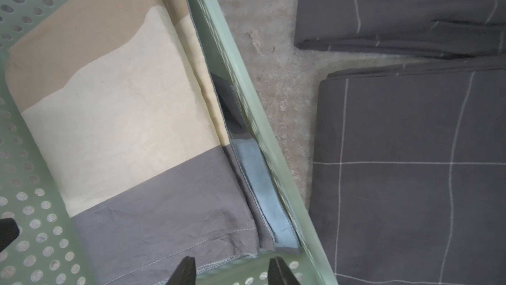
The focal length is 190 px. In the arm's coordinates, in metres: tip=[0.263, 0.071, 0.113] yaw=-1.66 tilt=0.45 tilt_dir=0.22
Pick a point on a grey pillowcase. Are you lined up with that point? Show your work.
Grey pillowcase: pixel (438, 19)
Going straight down, the gripper lands at: (247, 209)
Offset right in the image ≈ 0.149 m
Offset up in the image ≈ 0.148 m
Image right, in the arm's axes = (cos(yaw), sin(yaw)) = (cos(-1.66), sin(-1.66)) = (-0.089, -0.996)
Image up, in the arm's axes = (-sin(yaw), cos(yaw)) = (0.996, -0.089)
Move = offset right * image right + offset up * image up = 0.149 * (-0.089, -0.996) + 0.148 * (0.996, -0.089) = (0.134, -0.162) m
New position = tip + move = (0.263, 0.071) + (0.134, -0.162) = (0.397, -0.091) m
Length of the move = sqrt(0.134^2 + (-0.162)^2) = 0.210 m
Lined up (within 0.02 m)? 0.210 >= 0.02, so no
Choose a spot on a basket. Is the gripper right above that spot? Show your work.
Basket: pixel (37, 279)
Going straight down, the gripper lands at: (247, 209)
Offset right in the image ≈ -0.190 m
Offset up in the image ≈ -0.060 m
Image right, in the arm's axes = (cos(yaw), sin(yaw)) = (cos(-1.66), sin(-1.66)) = (-0.089, -0.996)
Image up, in the arm's axes = (-sin(yaw), cos(yaw)) = (0.996, -0.089)
Move = offset right * image right + offset up * image up = -0.190 * (-0.089, -0.996) + (-0.060) * (0.996, -0.089) = (-0.043, 0.195) m
New position = tip + move = (0.263, 0.071) + (-0.043, 0.195) = (0.220, 0.266) m
Length of the move = sqrt((-0.043)^2 + 0.195^2) = 0.200 m
Lined up (within 0.02 m)? 0.200 >= 0.02, so no
